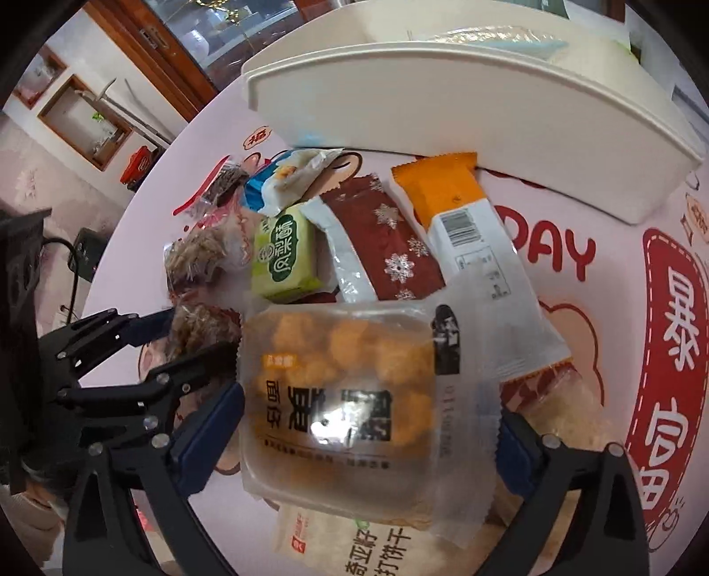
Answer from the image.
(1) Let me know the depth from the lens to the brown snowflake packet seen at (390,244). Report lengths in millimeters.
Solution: Looks like 132mm.
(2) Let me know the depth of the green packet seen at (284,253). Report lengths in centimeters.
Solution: It's 14.3cm away.
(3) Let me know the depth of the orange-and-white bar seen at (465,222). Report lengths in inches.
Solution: Looks like 4.6in.
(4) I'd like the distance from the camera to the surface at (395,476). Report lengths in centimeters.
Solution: The camera is 7.5cm from the surface at (395,476).
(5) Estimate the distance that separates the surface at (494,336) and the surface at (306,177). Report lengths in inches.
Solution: Estimated: 5.7in.
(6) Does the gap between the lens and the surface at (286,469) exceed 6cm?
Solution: Yes
